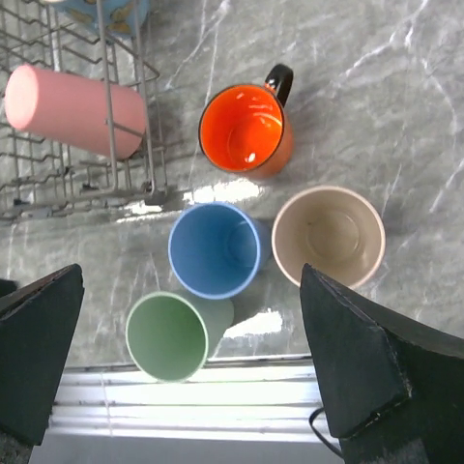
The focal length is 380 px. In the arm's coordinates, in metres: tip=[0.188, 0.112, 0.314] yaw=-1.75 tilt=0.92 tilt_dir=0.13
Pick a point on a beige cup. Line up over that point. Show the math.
Beige cup: at (329, 229)
Going straight down, the gripper lands at: (279, 248)
Gap right in the picture ~ 0.034 m
Gap up in the picture ~ 0.014 m
Picture right, in the arm's axes = (cos(yaw), sin(yaw)) = (cos(-1.75), sin(-1.75)) = (-0.178, -0.984)
Picture up, in the arm's axes = (-sin(yaw), cos(yaw)) = (0.984, -0.178)
Move = gap right * picture right + gap up * picture up = 0.034 * (-0.178, -0.984) + 0.014 * (0.984, -0.178) = (0.008, -0.036) m
New position = tip + move = (0.188, 0.112) + (0.008, -0.036) = (0.196, 0.076) m
Distance to move = sqrt(0.008**2 + (-0.036)**2) = 0.037 m
Lined up to begin with (within 0.02 m)? 0.037 >= 0.02, so no
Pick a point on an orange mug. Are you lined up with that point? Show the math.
Orange mug: at (246, 130)
Going straight down, the gripper lands at: (279, 248)
Gap right in the picture ~ -0.062 m
Gap up in the picture ~ 0.132 m
Picture right, in the arm's axes = (cos(yaw), sin(yaw)) = (cos(-1.75), sin(-1.75)) = (-0.178, -0.984)
Picture up, in the arm's axes = (-sin(yaw), cos(yaw)) = (0.984, -0.178)
Move = gap right * picture right + gap up * picture up = -0.062 * (-0.178, -0.984) + 0.132 * (0.984, -0.178) = (0.141, 0.038) m
New position = tip + move = (0.188, 0.112) + (0.141, 0.038) = (0.329, 0.150) m
Distance to move = sqrt(0.141**2 + 0.038**2) = 0.146 m
Lined up (within 0.02 m)? 0.146 >= 0.02, so no
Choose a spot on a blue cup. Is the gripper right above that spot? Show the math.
Blue cup: at (219, 246)
Going straight down, the gripper lands at: (279, 248)
Gap right in the picture ~ -0.084 m
Gap up in the picture ~ -0.006 m
Picture right, in the arm's axes = (cos(yaw), sin(yaw)) = (cos(-1.75), sin(-1.75)) = (-0.178, -0.984)
Picture up, in the arm's axes = (-sin(yaw), cos(yaw)) = (0.984, -0.178)
Move = gap right * picture right + gap up * picture up = -0.084 * (-0.178, -0.984) + (-0.006) * (0.984, -0.178) = (0.009, 0.084) m
New position = tip + move = (0.188, 0.112) + (0.009, 0.084) = (0.197, 0.196) m
Distance to move = sqrt(0.009**2 + 0.084**2) = 0.084 m
Lined up (within 0.02 m)? 0.084 >= 0.02, so no
